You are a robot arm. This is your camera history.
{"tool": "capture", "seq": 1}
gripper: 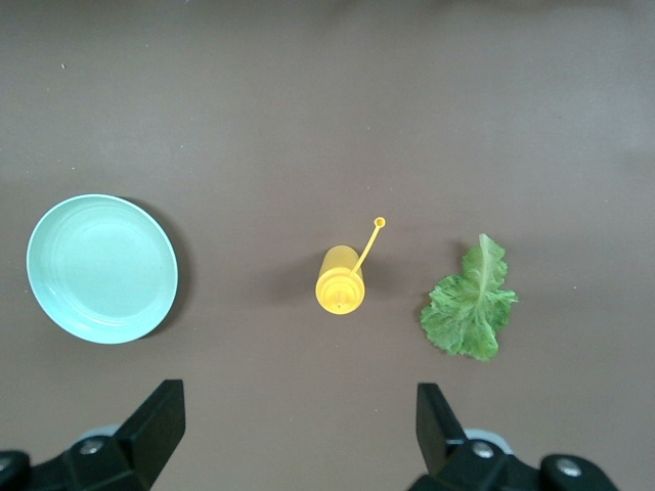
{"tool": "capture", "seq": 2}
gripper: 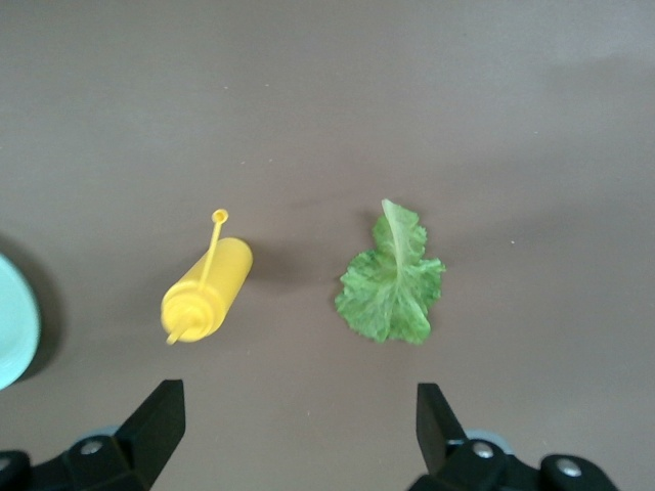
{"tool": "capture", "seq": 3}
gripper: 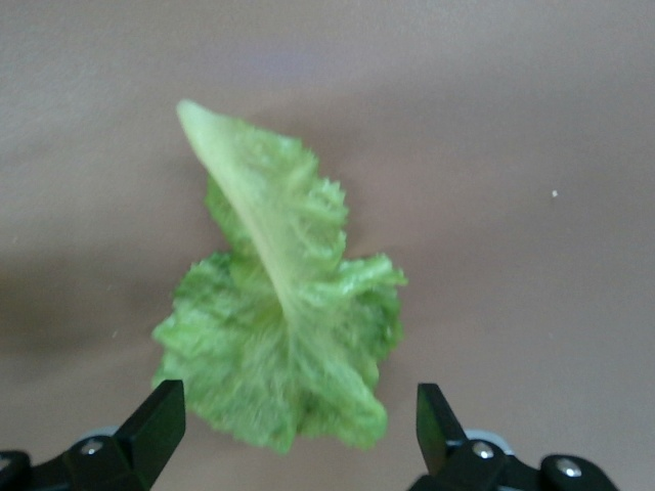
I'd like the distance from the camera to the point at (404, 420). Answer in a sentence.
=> The camera's distance to the point at (404, 420) comes out to 0.223 meters.
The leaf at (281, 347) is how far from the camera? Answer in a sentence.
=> The leaf at (281, 347) sits 0.175 meters from the camera.
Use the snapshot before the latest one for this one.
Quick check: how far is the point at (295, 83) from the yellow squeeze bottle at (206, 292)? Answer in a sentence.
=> The yellow squeeze bottle at (206, 292) lies at a distance from the point at (295, 83) of about 0.223 meters.
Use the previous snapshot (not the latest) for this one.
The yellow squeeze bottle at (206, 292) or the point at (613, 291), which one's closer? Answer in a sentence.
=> When the point at (613, 291) and the yellow squeeze bottle at (206, 292) are compared by distance to the camera, the closer is the yellow squeeze bottle at (206, 292).
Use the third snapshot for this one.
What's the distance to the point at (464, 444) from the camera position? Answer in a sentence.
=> The camera's distance to the point at (464, 444) comes out to 0.108 meters.
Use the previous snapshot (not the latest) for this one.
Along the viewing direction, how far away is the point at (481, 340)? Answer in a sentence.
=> The distance between the lens and the point at (481, 340) is 0.469 meters.
